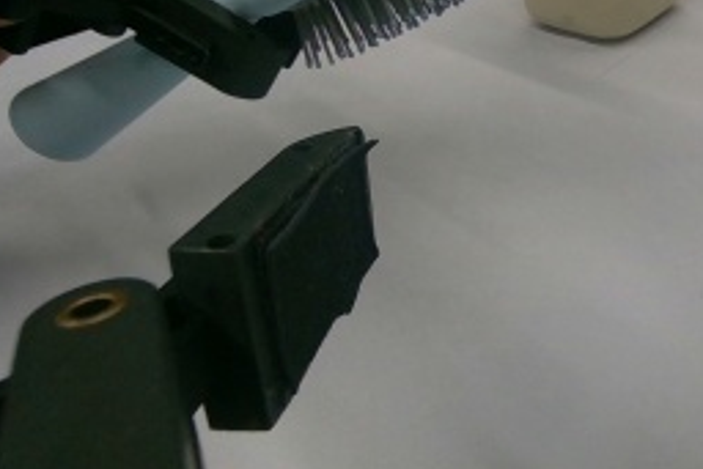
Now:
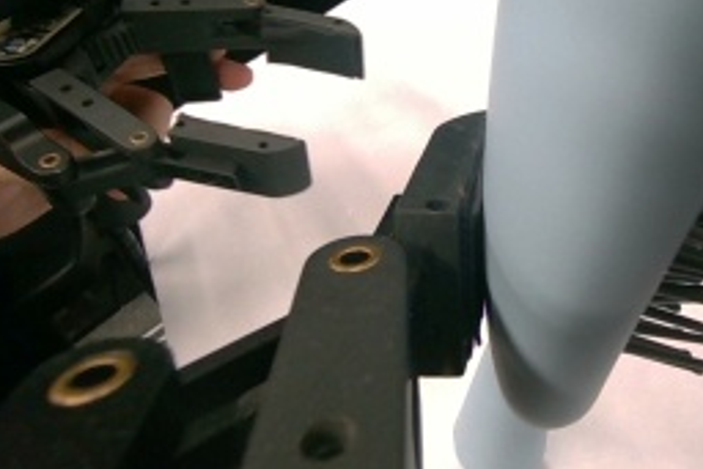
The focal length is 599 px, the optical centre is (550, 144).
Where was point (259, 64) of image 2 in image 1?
[75, 36]
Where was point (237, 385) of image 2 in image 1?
on the gripper
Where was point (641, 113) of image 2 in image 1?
out of view
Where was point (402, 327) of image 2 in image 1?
on the gripper
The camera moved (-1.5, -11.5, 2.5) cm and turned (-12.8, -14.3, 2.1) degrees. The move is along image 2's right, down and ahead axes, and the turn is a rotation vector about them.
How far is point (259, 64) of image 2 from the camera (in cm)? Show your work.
Match in image 1: (75, 36)
Lens distortion: small
With the camera's turn undone = (75, 36) rotated by (12.8, 14.3, -2.1) degrees = (258, -69)
Shift in y = -69 - 64 = -133 px
Pixels from centre = -69 - 144 = -213 px
Depth = (focal length * move down - pixels from centre * move ahead) / shift = (599 * (-11.5) - (-213) * 2.5) / (-133) = (-6888.5 - (-532.5)) / (-133) = -6356 / (-133) = 47.8 cm
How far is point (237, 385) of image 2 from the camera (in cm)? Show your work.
Match in image 1: it moves with the camera, so can't triangulate
Depth ~ 6.6 cm
